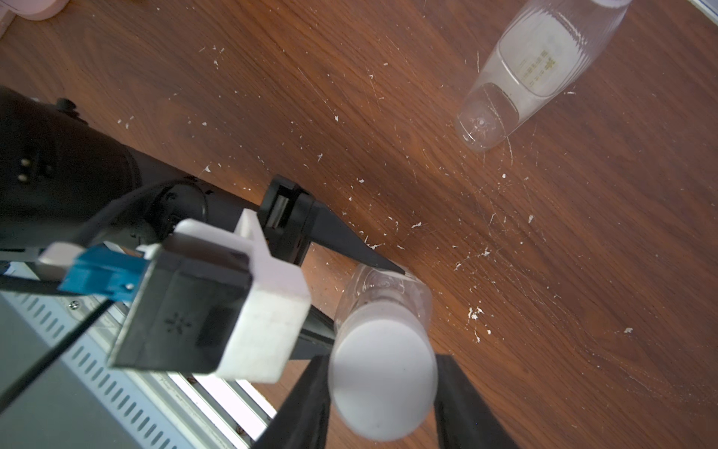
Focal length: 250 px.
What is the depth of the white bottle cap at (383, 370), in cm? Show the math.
Real size ≈ 3.6 cm
Endpoints: (328, 370), (437, 370)
Size in the image = 437 − 328 = 109 px
Depth = focal length × real size / size in the image = 250 × 3.6 / 109 = 8.3 cm
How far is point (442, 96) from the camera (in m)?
0.33
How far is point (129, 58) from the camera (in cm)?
32.1
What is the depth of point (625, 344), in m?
0.30
